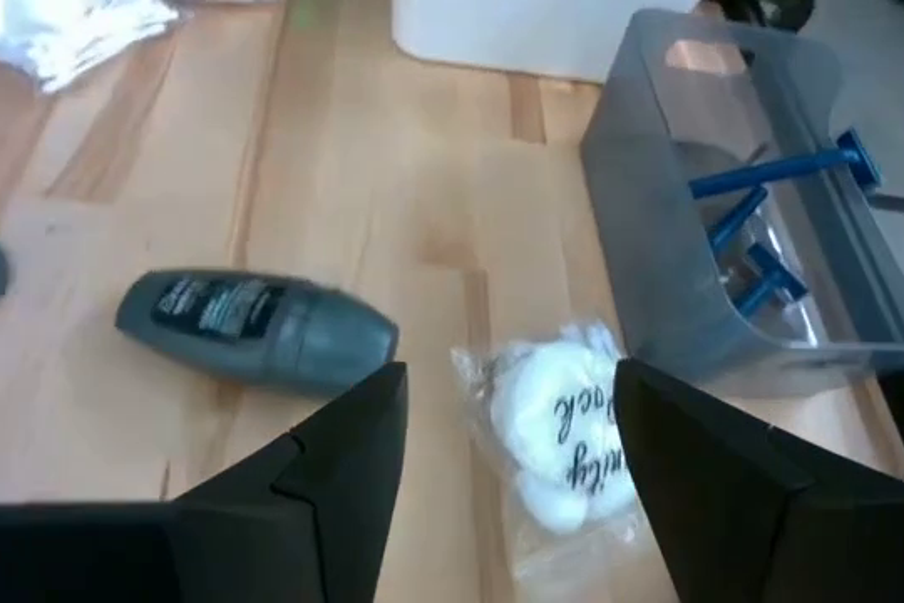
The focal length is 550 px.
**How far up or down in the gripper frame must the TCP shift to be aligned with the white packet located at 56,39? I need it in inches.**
It's 3.2 inches up in the gripper's frame.

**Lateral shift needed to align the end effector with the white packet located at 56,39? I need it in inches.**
8.3 inches left, approximately.

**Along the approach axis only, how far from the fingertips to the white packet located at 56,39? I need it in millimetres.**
Approx. 192 millimetres.

